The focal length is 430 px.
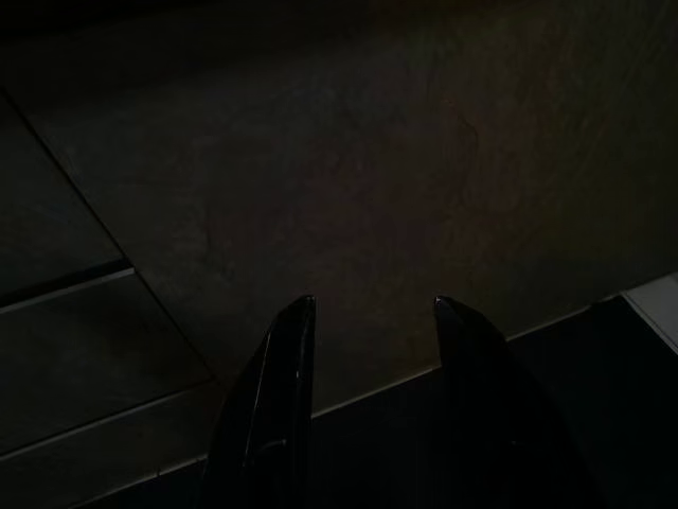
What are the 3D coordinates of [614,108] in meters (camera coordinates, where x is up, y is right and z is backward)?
(0.141, 0.280, -0.434)

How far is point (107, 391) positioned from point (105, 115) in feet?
1.18

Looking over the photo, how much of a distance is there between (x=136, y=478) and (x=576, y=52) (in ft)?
2.80

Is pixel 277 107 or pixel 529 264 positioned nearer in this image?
pixel 277 107

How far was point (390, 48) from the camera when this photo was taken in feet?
0.99

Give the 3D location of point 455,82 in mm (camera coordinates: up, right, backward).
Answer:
(133, 94, -344)

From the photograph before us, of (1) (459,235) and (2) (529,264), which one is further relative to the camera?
(2) (529,264)

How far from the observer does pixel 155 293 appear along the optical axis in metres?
0.40

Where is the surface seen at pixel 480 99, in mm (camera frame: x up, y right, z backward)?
(127, 121, -366)

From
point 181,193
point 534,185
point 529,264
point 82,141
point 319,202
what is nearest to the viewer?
point 82,141

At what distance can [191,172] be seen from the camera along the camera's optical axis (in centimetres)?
32.1

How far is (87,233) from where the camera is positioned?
330mm

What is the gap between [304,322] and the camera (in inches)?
3.78

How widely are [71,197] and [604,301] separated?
0.95 metres

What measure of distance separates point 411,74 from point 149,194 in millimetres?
216

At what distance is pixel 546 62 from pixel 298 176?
229mm

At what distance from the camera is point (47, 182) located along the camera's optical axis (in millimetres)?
288

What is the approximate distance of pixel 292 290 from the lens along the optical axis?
47.4cm

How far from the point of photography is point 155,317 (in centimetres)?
42.9

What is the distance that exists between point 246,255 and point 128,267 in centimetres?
10.1

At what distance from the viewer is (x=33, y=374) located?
1.420 feet

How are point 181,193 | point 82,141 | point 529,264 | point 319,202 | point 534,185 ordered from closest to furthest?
1. point 82,141
2. point 181,193
3. point 319,202
4. point 534,185
5. point 529,264

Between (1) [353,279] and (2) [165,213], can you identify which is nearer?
(2) [165,213]
